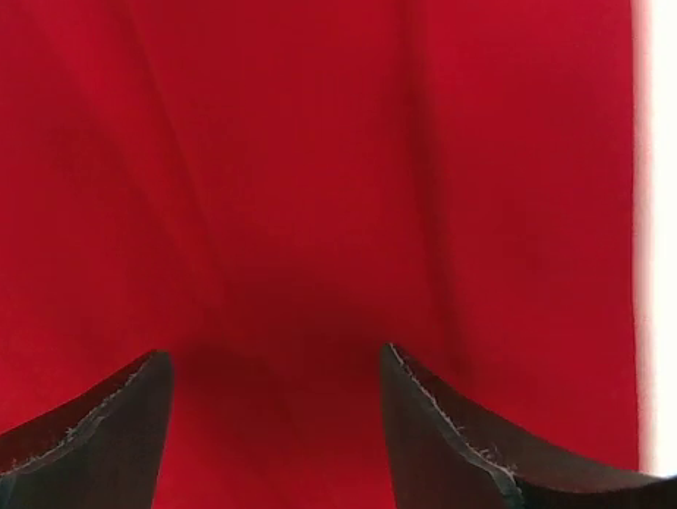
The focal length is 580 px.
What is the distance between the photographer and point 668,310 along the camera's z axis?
156mm

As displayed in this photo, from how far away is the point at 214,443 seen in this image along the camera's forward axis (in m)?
0.169

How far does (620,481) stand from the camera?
6.9 centimetres

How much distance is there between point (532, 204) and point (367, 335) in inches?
2.04

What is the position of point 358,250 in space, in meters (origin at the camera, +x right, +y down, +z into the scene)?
(0.005, -0.001, 0.143)

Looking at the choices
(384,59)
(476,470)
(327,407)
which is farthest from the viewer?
(327,407)

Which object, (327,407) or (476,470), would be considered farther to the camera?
(327,407)

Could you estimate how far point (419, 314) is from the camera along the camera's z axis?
150mm

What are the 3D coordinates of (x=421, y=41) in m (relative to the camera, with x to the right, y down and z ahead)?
(0.017, -0.044, 0.124)

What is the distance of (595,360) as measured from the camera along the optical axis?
0.506 ft

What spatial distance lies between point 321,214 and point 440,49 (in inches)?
1.75

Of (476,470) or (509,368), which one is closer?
(476,470)

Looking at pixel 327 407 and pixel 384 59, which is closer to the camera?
pixel 384 59

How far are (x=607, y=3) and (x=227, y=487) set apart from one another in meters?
0.161

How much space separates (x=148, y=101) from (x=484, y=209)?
81 millimetres

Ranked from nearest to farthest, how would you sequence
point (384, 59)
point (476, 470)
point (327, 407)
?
point (476, 470)
point (384, 59)
point (327, 407)

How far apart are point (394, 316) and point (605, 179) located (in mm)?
58

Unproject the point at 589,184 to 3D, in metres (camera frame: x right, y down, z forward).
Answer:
(0.057, -0.016, 0.136)

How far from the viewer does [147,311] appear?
153mm

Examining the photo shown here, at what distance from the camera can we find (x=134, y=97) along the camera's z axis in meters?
0.131

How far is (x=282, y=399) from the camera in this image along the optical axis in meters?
0.163

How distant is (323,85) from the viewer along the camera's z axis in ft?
0.420

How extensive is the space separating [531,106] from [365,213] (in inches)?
1.68
